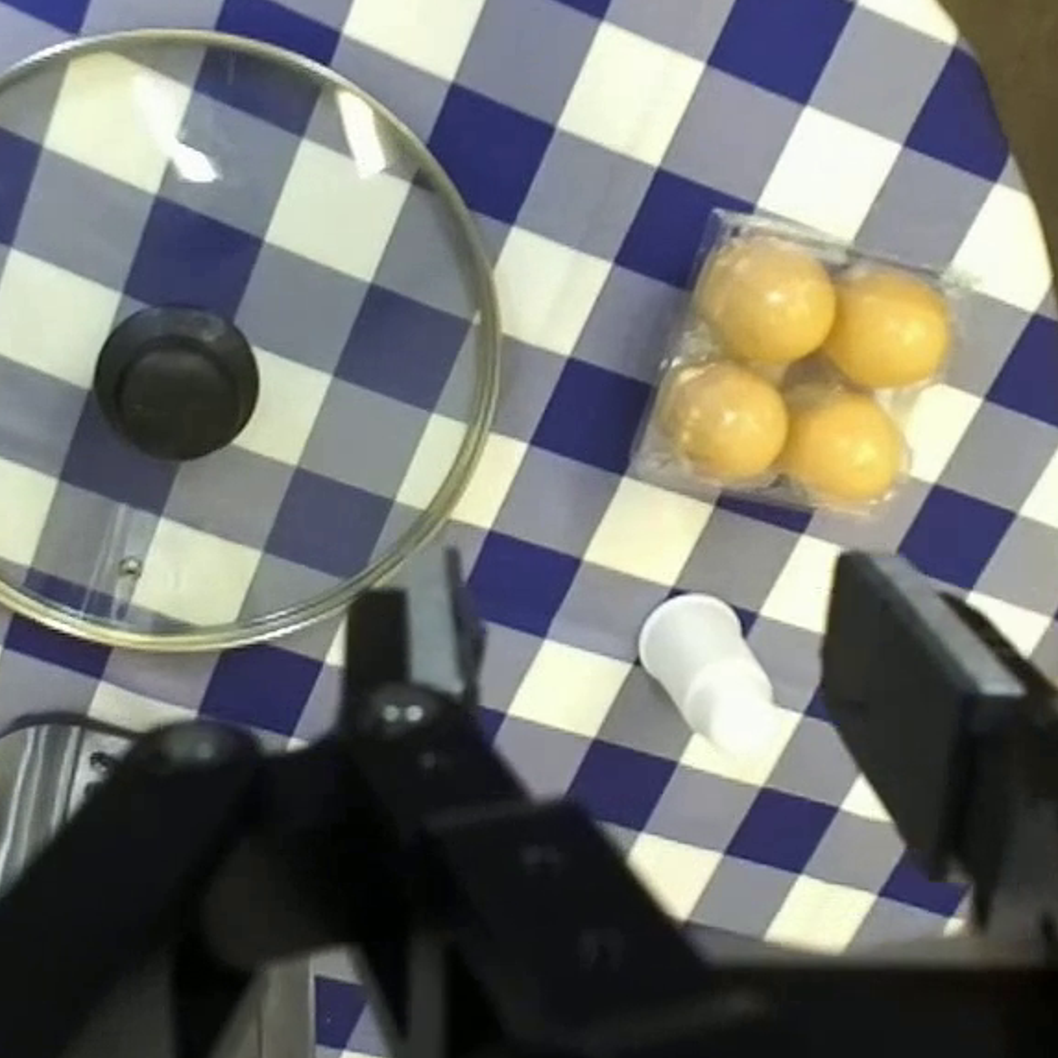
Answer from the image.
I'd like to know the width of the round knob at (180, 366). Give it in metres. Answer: about 0.059 metres
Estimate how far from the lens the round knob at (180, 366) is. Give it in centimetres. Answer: about 48.4 centimetres
